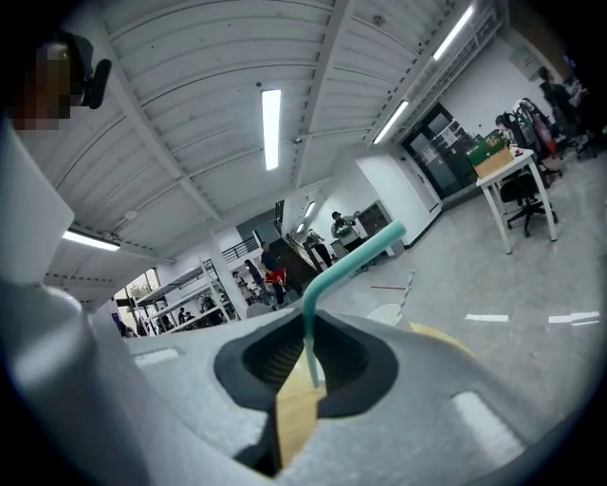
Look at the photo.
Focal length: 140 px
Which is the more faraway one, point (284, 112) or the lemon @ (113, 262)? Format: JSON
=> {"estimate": null}
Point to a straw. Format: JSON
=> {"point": [346, 262]}
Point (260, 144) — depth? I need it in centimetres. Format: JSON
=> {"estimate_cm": 213}
